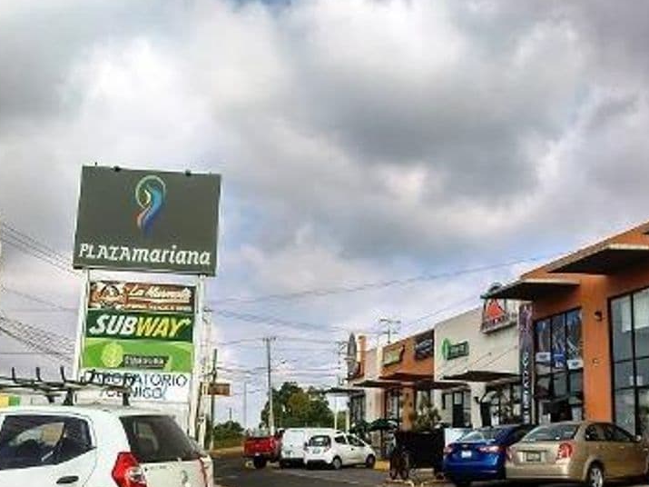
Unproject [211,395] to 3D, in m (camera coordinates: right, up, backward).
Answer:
(-8.28, -11.19, -75.14)

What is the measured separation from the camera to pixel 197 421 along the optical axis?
35.6 m

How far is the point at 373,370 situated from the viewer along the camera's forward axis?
198ft

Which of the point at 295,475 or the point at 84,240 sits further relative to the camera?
the point at 295,475

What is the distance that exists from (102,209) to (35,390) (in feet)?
46.4

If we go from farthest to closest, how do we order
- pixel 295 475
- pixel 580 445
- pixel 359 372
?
pixel 359 372, pixel 295 475, pixel 580 445

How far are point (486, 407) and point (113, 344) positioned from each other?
20.0 metres

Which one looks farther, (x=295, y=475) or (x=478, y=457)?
(x=295, y=475)

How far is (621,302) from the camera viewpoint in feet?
96.4

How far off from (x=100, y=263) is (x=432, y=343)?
1034 inches

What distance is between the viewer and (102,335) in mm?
23993

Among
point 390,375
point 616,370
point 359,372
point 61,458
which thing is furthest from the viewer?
point 359,372

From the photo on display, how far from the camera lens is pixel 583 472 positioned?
20322mm

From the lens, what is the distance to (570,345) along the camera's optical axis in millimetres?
31937

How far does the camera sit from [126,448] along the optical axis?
8.42m

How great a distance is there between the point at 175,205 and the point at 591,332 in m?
13.2

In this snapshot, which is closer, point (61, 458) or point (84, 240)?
point (61, 458)

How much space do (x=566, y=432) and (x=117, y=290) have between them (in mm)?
10818

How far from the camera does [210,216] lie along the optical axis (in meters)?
25.5

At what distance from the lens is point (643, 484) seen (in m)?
22.0

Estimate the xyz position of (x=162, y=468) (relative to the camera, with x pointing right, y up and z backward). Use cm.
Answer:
(-138, -190, -864)

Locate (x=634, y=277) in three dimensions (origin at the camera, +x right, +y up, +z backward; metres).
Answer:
(8.61, -0.95, -28.45)

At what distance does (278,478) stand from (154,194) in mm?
11808
